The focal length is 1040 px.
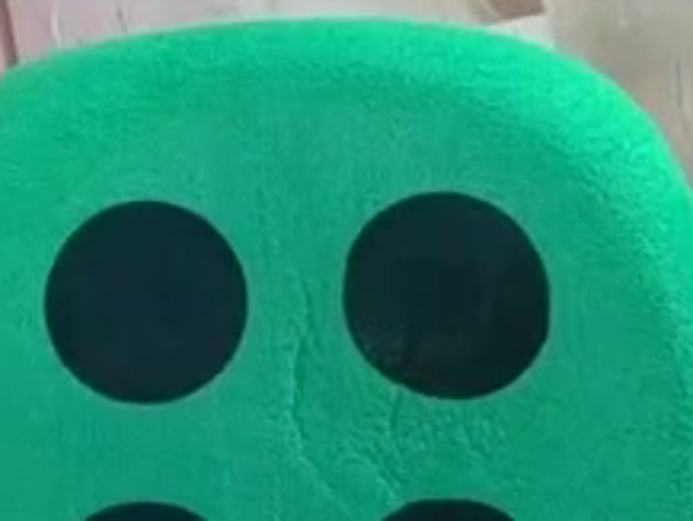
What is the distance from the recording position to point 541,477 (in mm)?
87

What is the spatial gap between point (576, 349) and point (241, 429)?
2.8 cm

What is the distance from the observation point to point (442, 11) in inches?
6.92

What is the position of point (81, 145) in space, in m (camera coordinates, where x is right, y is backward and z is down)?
(-0.023, -0.088, -0.010)

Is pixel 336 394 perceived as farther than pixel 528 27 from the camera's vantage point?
No

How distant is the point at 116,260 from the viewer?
8.6 cm

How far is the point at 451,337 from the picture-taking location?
0.287 feet

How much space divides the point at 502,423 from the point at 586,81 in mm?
30

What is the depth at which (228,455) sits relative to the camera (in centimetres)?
8.5

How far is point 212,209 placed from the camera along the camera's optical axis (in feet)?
0.287

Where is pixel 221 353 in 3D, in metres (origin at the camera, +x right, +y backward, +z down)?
(-0.011, -0.086, 0.008)

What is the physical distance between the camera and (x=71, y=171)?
0.087 m

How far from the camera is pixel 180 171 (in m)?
0.088

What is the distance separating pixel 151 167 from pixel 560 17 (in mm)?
107

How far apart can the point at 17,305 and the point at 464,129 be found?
0.132 feet

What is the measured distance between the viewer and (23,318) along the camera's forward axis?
8.5 centimetres

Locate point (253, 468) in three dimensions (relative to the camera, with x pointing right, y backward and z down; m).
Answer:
(-0.008, -0.085, 0.017)

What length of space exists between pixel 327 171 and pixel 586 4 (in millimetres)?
103

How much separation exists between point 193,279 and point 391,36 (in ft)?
0.089

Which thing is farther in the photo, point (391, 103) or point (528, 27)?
point (528, 27)
